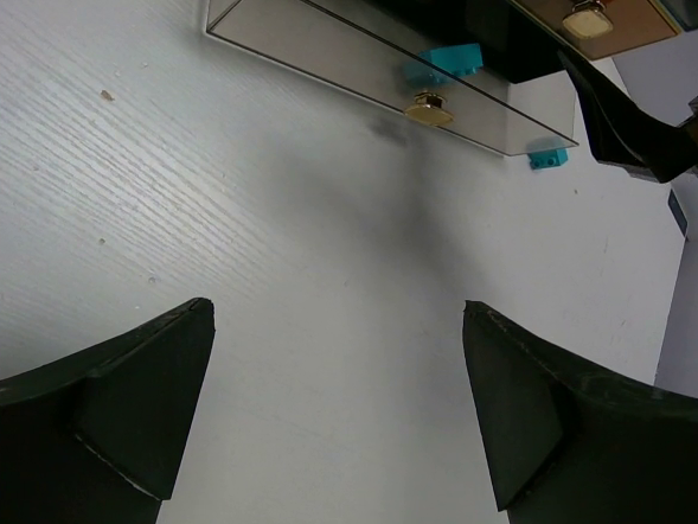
The 3D distance between the spot at pixel (x=449, y=415) and the spot at pixel (x=290, y=247) comes to 23.3 centimetres.
The spot at pixel (x=449, y=415) sits 43.7 centimetres from the camera.
Compared with the spot at pixel (x=315, y=279), the spot at pixel (x=431, y=478) is farther from the lens by 8.3 centimetres.
